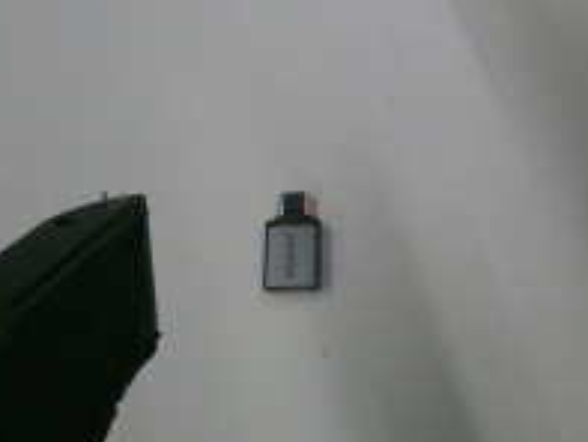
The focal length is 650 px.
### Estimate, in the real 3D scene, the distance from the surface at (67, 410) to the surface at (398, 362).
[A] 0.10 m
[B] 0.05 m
A

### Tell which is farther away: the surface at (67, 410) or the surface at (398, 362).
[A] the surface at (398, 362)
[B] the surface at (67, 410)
A

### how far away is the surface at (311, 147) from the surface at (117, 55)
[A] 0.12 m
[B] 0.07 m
B

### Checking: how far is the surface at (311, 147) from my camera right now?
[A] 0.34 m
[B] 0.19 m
B

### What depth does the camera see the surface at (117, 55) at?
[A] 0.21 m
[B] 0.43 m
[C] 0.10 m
A

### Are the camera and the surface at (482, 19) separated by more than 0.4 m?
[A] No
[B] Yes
A

